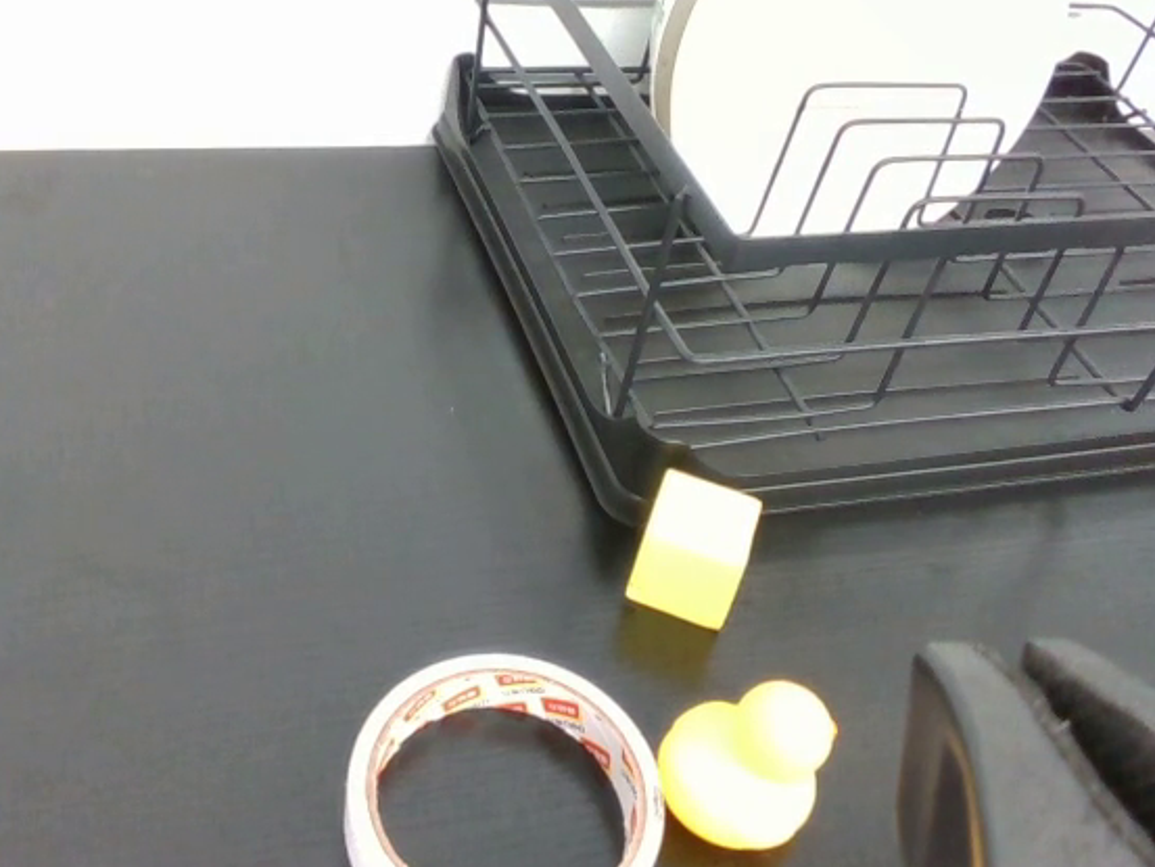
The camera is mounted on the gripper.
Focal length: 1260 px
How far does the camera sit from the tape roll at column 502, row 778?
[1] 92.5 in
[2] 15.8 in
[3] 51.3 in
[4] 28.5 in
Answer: 2
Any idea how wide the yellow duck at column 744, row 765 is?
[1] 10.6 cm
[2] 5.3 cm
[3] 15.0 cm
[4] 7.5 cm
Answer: 2
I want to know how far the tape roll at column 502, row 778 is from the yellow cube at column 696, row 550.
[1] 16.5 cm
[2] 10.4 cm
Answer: 2
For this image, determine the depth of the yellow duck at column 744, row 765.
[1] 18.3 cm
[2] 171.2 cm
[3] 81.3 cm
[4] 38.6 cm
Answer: 4
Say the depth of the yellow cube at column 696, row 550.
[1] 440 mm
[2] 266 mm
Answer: 1
